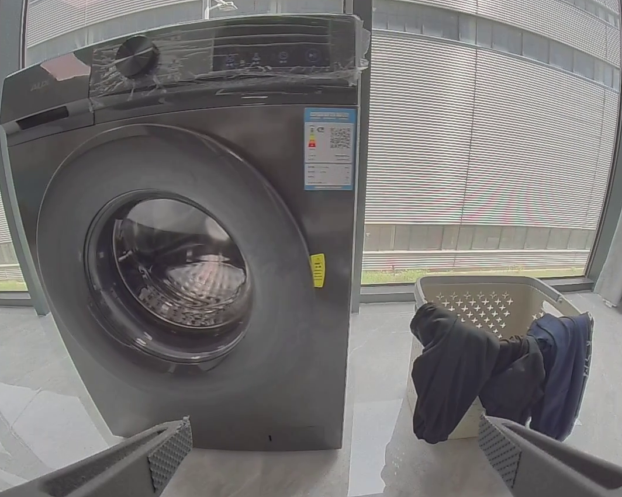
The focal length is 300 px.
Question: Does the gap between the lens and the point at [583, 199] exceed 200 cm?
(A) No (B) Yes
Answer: A

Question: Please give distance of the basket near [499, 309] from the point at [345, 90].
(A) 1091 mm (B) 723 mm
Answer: B

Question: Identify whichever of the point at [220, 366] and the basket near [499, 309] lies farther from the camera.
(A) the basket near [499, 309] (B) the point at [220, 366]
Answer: A

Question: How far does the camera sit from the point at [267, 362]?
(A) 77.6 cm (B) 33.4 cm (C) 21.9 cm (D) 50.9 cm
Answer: D

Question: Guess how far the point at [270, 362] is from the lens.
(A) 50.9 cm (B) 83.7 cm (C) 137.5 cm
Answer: A

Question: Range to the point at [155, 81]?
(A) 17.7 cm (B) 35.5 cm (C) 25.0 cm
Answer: B

